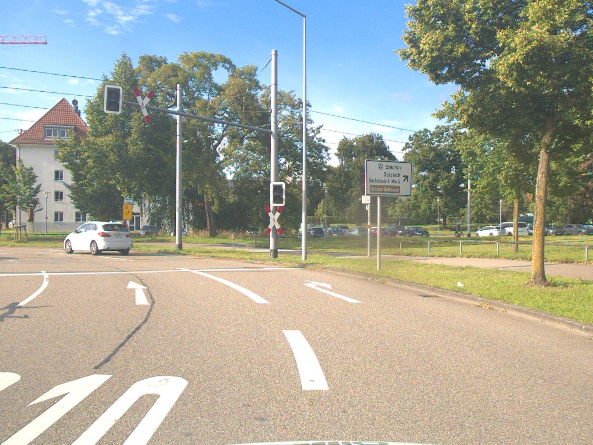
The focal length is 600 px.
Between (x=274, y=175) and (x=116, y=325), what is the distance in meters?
42.3

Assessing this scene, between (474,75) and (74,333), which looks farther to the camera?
(474,75)

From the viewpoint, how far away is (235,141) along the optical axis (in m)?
51.3

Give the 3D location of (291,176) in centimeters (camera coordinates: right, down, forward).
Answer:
(-42, -372, 5101)

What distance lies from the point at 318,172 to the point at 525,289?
41.2 meters

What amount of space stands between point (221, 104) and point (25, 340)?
3573 centimetres

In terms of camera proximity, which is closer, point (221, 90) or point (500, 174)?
point (500, 174)

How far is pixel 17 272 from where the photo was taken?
17.8 meters

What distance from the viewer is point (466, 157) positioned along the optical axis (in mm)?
27697

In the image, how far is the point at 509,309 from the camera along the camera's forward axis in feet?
36.0

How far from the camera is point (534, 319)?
9.95 m

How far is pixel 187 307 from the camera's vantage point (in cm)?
1069

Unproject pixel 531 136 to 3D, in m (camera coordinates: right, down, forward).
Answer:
(6.33, -2.20, 15.99)

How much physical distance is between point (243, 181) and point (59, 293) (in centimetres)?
3942

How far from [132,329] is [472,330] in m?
4.90

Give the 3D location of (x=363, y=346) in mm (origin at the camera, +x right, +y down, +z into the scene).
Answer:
(838, 1480, 7458)

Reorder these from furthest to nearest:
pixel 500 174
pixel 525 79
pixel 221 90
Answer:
pixel 221 90, pixel 500 174, pixel 525 79

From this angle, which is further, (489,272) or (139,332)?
(489,272)

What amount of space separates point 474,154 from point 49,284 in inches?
787

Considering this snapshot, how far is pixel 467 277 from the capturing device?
1690cm

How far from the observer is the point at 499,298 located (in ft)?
38.6

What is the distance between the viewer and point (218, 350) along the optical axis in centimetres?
714

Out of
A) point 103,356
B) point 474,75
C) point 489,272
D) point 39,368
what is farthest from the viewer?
point 489,272
